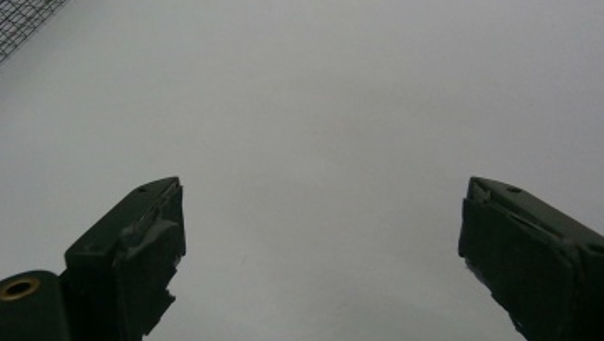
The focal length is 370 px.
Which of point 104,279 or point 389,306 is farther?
point 389,306

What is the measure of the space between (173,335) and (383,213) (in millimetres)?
121

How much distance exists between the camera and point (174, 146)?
0.781 feet

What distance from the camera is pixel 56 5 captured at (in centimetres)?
37.3

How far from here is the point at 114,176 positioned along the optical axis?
0.778ft

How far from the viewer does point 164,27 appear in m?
0.311

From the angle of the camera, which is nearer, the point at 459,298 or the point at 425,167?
the point at 459,298

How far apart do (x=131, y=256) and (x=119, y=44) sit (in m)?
0.305

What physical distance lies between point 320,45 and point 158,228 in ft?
0.685

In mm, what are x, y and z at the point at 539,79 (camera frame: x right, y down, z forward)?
(131, -50, 205)

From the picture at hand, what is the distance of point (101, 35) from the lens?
32.7 cm

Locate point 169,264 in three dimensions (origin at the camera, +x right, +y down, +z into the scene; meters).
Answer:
(-0.031, 0.022, 0.084)

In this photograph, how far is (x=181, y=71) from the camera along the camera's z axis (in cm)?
27.6

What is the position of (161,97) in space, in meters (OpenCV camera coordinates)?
(-0.104, -0.054, 0.266)

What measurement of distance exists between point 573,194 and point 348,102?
4.82 inches

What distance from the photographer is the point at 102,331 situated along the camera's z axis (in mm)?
65

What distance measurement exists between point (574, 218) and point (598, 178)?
0.025 meters

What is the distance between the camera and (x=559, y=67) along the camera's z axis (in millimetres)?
206

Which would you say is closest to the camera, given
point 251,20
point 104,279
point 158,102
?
point 104,279

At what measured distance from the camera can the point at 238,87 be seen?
25.3 centimetres

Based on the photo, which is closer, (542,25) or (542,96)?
(542,96)

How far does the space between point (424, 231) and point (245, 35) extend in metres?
0.199

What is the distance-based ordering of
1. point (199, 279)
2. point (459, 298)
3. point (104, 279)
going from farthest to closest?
point (199, 279), point (459, 298), point (104, 279)
